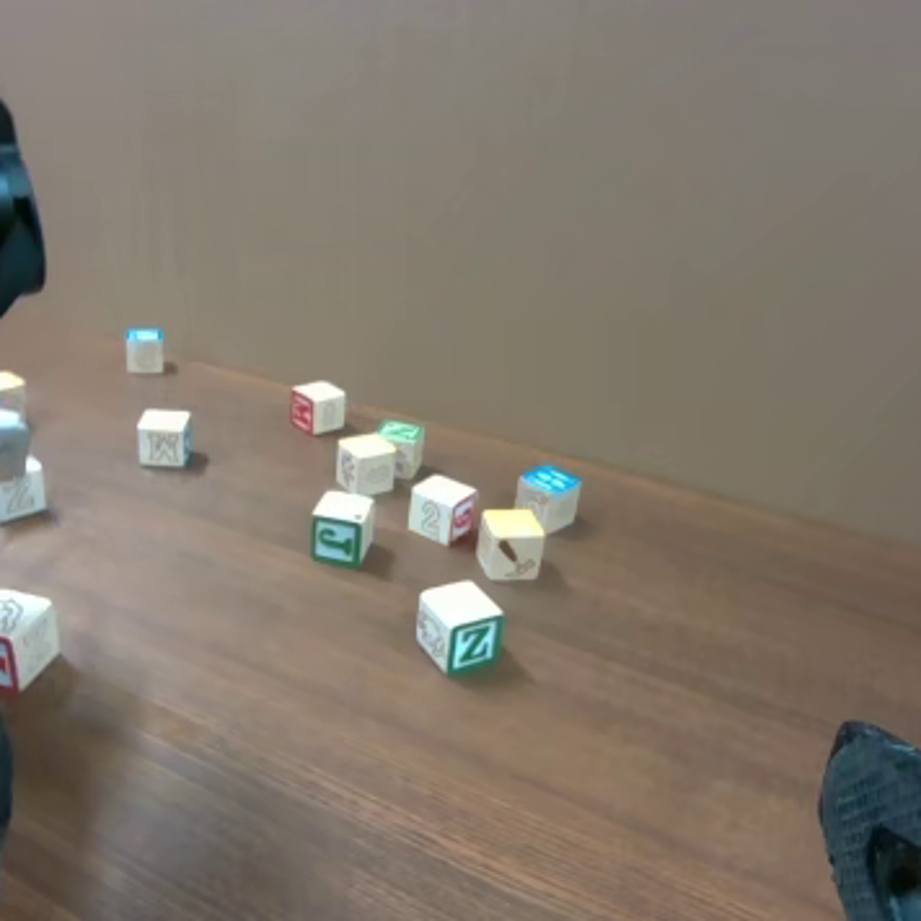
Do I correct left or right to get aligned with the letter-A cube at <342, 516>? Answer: Left, no doubt.
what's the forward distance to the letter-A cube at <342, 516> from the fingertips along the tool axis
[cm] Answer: I'd say 34 cm.
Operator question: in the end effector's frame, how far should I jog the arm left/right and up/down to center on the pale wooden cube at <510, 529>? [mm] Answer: Go 49 mm right and 165 mm down.
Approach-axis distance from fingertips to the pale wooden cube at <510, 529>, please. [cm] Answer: Estimated 34 cm.
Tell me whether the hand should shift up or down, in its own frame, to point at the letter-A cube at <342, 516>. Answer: The gripper should go down.
